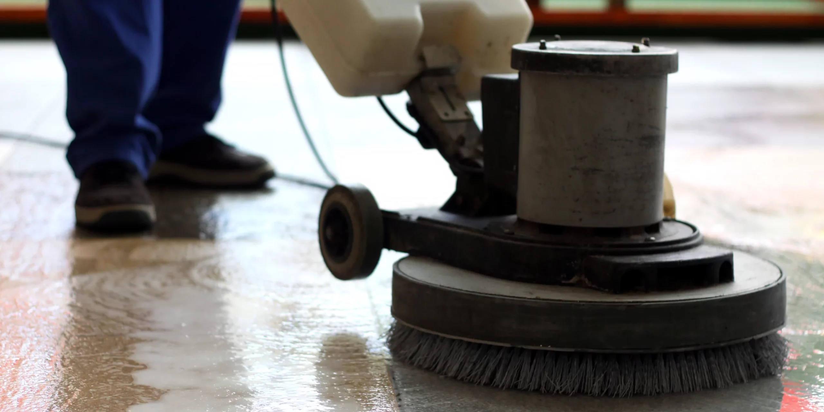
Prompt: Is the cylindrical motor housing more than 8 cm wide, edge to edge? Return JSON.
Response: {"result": true}

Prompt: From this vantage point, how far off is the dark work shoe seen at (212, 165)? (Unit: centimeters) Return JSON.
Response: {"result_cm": 279}

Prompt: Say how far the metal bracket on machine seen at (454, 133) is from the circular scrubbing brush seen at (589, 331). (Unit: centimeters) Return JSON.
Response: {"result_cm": 39}

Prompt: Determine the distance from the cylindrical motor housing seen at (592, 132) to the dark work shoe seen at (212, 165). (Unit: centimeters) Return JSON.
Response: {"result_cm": 126}

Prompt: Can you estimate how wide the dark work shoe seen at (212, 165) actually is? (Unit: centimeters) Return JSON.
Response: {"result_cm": 9}

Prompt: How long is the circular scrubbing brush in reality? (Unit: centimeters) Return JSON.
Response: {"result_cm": 45}

